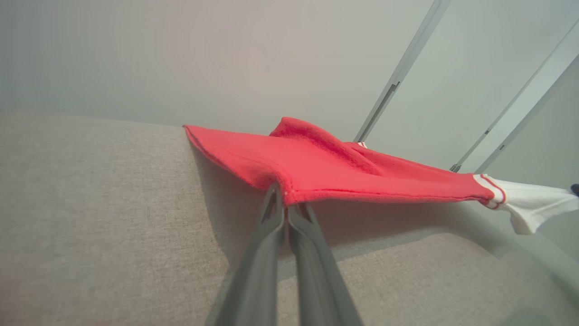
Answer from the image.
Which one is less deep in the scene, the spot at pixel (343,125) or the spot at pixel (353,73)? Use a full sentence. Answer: When the spot at pixel (343,125) and the spot at pixel (353,73) are compared by distance to the camera, the closer is the spot at pixel (353,73).
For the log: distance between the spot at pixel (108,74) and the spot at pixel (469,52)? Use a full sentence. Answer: The distance of the spot at pixel (108,74) from the spot at pixel (469,52) is about 42.4in.
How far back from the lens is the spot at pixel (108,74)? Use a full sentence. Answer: From where the picture was taken, the spot at pixel (108,74) is about 15.8in away.
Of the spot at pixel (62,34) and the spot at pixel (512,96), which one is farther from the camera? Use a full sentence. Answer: Of the two, the spot at pixel (512,96) and the spot at pixel (62,34), the farther is the spot at pixel (512,96).
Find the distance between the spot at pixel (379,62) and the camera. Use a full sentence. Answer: The image puts the spot at pixel (379,62) at a depth of 25.9in.
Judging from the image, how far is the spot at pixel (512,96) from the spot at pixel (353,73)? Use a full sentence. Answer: The estimated distance from the spot at pixel (353,73) to the spot at pixel (512,96) is 39.4in.
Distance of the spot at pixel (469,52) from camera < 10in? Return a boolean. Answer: False
